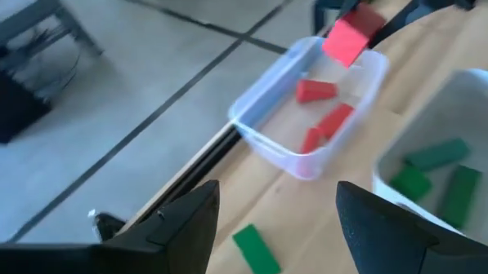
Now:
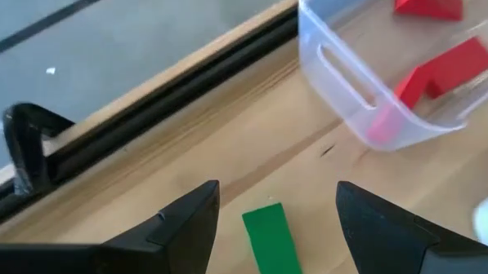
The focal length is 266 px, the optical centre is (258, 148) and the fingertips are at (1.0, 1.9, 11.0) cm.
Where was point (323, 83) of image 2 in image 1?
[266, 154]
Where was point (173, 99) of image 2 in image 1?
[183, 186]
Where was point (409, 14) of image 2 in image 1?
[307, 101]
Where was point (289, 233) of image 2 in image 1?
[265, 244]
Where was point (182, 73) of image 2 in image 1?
[187, 170]
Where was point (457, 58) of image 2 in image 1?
[334, 116]
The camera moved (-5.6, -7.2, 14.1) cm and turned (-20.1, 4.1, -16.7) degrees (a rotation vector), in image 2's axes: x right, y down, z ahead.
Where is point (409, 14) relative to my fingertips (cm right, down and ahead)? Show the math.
Same point in image 1: (307, 101)
Lens distortion: small
Corrected for the turn = (307, 101) rotated by (20.1, -4.1, 16.7) degrees = (320, 13)
Shift in x = 320 - 409 = -89 px
Pixels from centre = 320 - 258 = 62 px
Depth = (focal length × move right - pixels from centre × move ahead) / shift = (266 × (-5.6) - 62 × 14.1) / (-89) = (-1489.6 - 874.2) / (-89) = -2363.8 / (-89) = 26.6 cm
Right of the camera ≈ 15.4 cm
Down from the camera ≈ -13.7 cm
From the fingertips = (right, down, depth) - fingertips = (15.4, -13.7, 26.6) - (1.0, 1.9, 11.0) = (14.4, -15.6, 15.6) cm
Would closing now pinch that exact spot? no
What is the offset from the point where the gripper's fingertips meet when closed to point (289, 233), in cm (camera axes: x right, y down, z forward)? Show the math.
Same point in image 1: (265, 244)
Lens distortion: small
Corrected for the turn = (265, 244) rotated by (20.1, -4.1, 16.7) degrees = (233, 144)
Shift in y = 144 - 233 = -89 px
Pixels from centre = 144 - 148 = -4 px
Depth = (focal length × move down - pixels from centre × move ahead) / shift = (266 × (-7.2) - (-4) × 14.1) / (-89) = (-1915.2 - (-56.4)) / (-89) = -1858.8 / (-89) = 20.9 cm
Right of the camera = (x - centre x) × depth / focal length = (289 - 258) × 20.9 / 266 = 2.4 cm
Down from the camera = (y - centre y) × depth / focal length = (233 - 148) × 20.9 / 266 = 6.7 cm
From the fingertips = (right, down, depth) - fingertips = (2.4, 6.7, 20.9) - (1.0, 1.9, 11.0) = (1.4, 4.8, 9.9) cm
Would closing now pinch that exact spot? no
